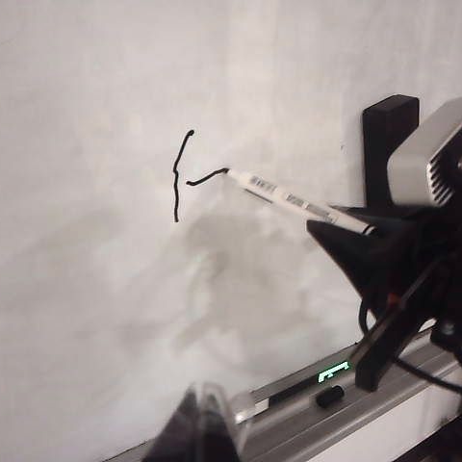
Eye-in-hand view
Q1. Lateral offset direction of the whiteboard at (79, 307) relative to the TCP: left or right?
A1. left

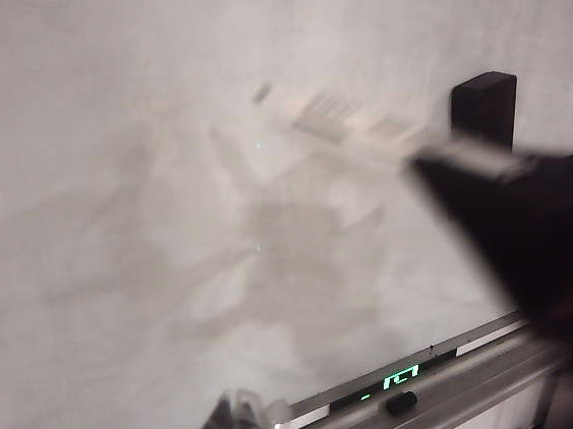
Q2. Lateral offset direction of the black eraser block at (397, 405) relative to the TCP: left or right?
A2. right

